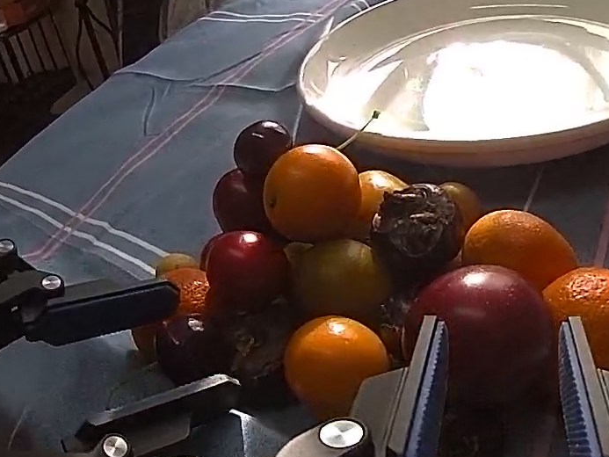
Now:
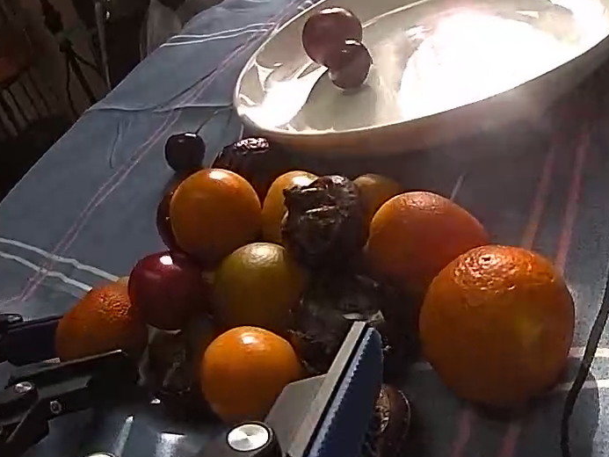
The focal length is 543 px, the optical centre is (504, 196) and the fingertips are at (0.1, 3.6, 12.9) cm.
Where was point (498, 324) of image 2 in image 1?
[607, 341]
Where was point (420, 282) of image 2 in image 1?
[525, 295]
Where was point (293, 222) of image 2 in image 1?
[388, 224]
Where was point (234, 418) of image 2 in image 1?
[316, 408]
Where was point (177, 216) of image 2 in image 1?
[274, 199]
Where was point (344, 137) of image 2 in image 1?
[421, 144]
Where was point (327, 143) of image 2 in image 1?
[403, 147]
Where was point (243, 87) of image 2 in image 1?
[308, 76]
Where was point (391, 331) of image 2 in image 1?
[480, 334]
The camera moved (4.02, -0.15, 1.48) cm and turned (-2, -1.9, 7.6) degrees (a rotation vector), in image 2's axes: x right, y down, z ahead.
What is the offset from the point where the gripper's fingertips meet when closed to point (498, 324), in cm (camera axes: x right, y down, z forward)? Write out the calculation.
Same point in image 1: (607, 341)
Lens distortion: small
Corrected for the turn = (607, 341) rotated by (2, 1.9, -7.6) degrees = (642, 306)
Shift in x = 642 - 498 = 144 px
Pixels from centre = 642 - 504 = 138 px
Depth = (focal length · move right - pixels from centre · move ahead) / shift = (543 · 4.02 - 138 · 1.48) / 144 = (2182.86 - 204.24) / 144 = 1978.62 / 144 = 13.7 cm
Right of the camera = (x - centre x) · depth / focal length = (498 - 504) · 13.7 / 543 = -0.2 cm
Down from the camera = (y - centre y) · depth / focal length = (324 - 196) · 13.7 / 543 = 3.2 cm
Offset = (right, down, depth) - fingertips = (-0.2, 3.2, 13.7) - (0.1, 3.6, 12.9) = (-0.3, -0.4, 0.8) cm
Would the fingertips close on that exact spot? maybe
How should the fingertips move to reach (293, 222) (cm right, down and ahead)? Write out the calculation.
Same point in image 1: (388, 224)
Lens distortion: too large to triangulate
Estimated depth ≈ 18.0 cm
Right of the camera ≈ -7.4 cm
Down from the camera ≈ 0.9 cm
Offset = (right, down, depth) - fingertips = (-7.4, 0.9, 18.0) - (0.1, 3.6, 12.9) = (-7.5, -2.7, 5.1) cm
Would the fingertips close on that exact spot? no
